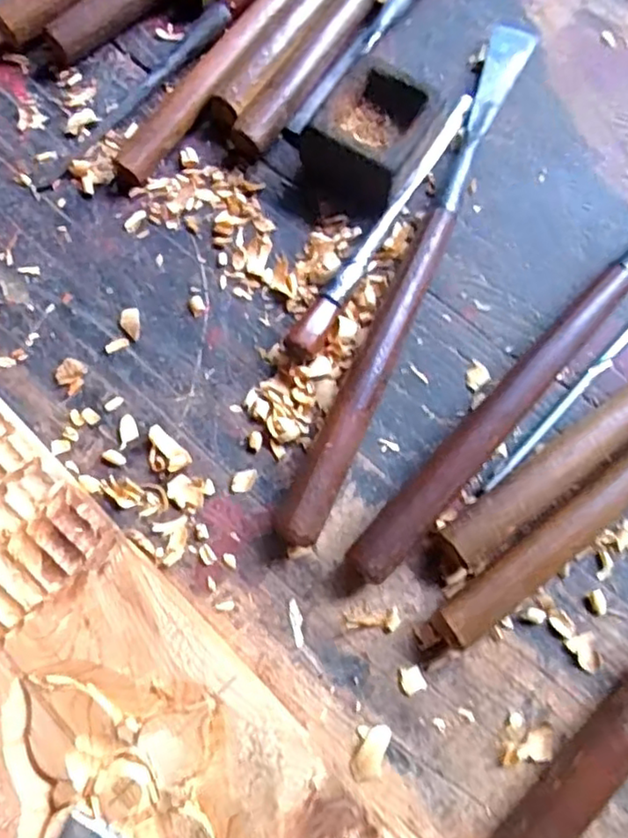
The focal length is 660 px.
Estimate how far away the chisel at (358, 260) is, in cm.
28.3
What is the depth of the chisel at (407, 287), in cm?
27.7
